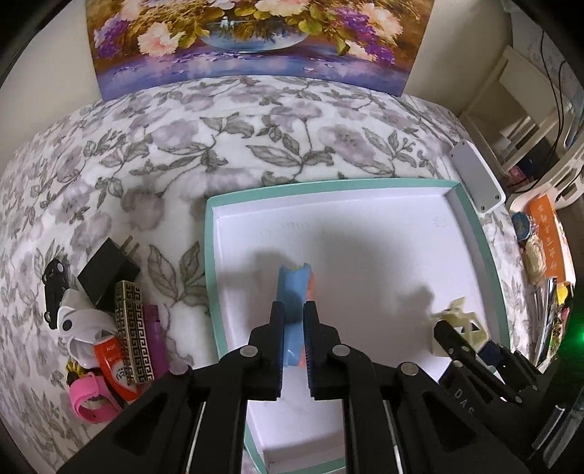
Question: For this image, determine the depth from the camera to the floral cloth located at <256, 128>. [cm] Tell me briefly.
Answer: 23.3cm from the camera.

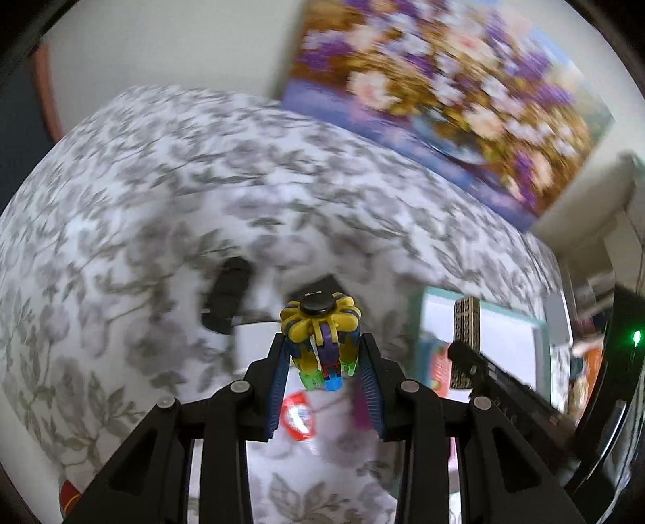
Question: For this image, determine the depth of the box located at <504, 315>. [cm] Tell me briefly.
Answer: 27.8cm from the camera.

